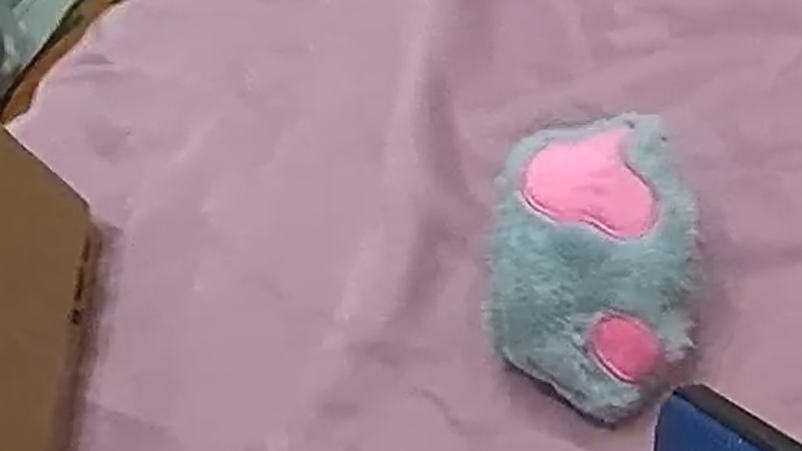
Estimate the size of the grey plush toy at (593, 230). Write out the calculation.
Physical size: about 9.7 cm
Endpoints: (585, 414), (599, 120)
Apparent size = sqrt((599 - 585)^2 + (414 - 120)^2) = 294 px
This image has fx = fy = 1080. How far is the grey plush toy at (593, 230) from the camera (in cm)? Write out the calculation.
Distance from the camera = focal length * physical size / apparent size = 1080 * 9.7 / 294 = 35.6 cm
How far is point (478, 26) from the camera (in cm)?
49.0
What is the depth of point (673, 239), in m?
0.320
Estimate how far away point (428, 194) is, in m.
0.441
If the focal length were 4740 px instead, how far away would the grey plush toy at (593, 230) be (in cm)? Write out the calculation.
Distance from the camera = focal length * physical size / apparent size = 4740 * 9.7 / 294 = 156.4 cm
